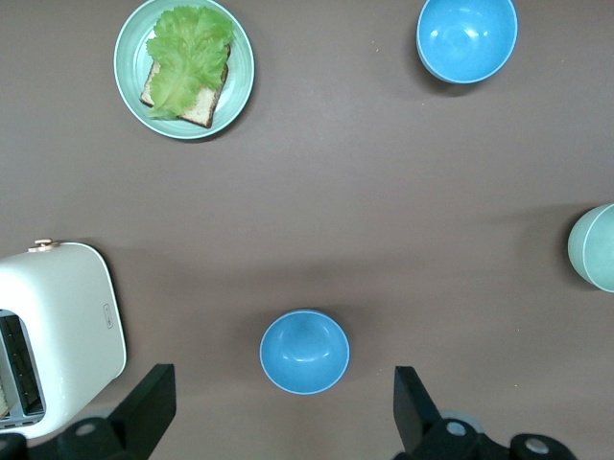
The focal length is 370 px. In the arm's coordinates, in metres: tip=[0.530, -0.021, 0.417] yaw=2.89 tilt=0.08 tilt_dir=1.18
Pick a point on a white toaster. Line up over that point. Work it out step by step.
White toaster: at (58, 335)
Spot straight below the gripper: (306, 228)
Gap right in the image ≈ -0.301 m
Gap up in the image ≈ -0.104 m
Image right, in the arm's axes = (cos(yaw), sin(yaw)) = (cos(2.89), sin(2.89)) = (-0.969, 0.249)
Image up, in the arm's axes = (-sin(yaw), cos(yaw)) = (-0.249, -0.969)
Move = gap right * image right + gap up * image up = -0.301 * (-0.969, 0.249) + (-0.104) * (-0.249, -0.969) = (0.318, 0.026) m
Target = tip + move = (0.530, -0.021) + (0.318, 0.026) = (0.848, 0.005) m
Distance to move = sqrt(0.318^2 + 0.026^2) = 0.319 m
Lined up to begin with (within 0.02 m)? 0.319 >= 0.02, so no
